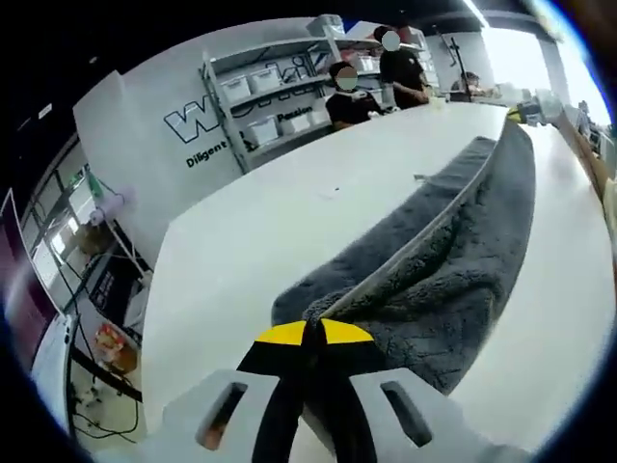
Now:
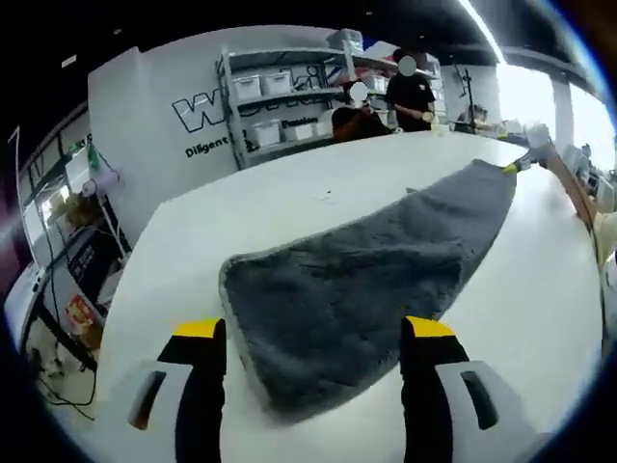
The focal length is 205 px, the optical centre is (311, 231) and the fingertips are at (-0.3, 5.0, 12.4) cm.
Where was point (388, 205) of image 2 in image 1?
[403, 203]
